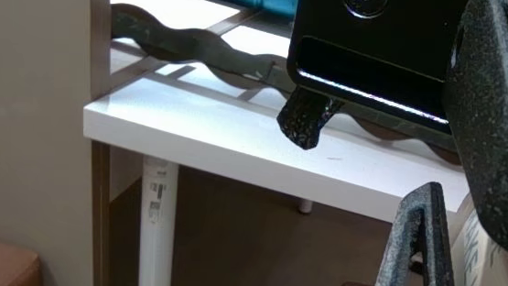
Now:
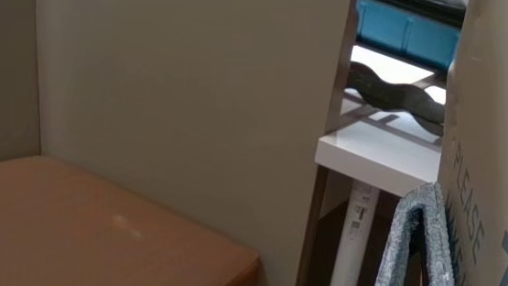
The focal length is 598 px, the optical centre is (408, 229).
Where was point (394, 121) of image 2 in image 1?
[189, 75]
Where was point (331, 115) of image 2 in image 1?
[97, 74]
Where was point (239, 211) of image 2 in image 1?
[1, 204]
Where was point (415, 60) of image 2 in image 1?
out of view
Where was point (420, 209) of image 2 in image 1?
on the gripper
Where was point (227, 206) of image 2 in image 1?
out of view
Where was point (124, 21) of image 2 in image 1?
out of view
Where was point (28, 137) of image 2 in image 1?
out of view
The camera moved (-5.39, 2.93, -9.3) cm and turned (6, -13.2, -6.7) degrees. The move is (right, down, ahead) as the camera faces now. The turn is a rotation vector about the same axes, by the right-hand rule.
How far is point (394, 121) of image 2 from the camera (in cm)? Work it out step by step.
Match in image 1: (189, 75)
Lens distortion: small
Corrected for the turn = (189, 75) rotated by (-6, 13.2, 6.7) degrees = (353, 132)
Shift in x = 353 - 394 = -41 px
Pixels from centre = 353 - 408 = -55 px
Depth = (focal length * move right - pixels from centre * move ahead) / shift = (598 * (-5.39) - (-55) * (-9.3)) / (-41) = (-3223.22 - 511.5) / (-41) = -3734.72 / (-41) = 91.1 cm
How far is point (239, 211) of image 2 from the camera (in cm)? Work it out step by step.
Match in image 1: (1, 204)
Lens distortion: too large to triangulate
Estimated depth: about 86.2 cm
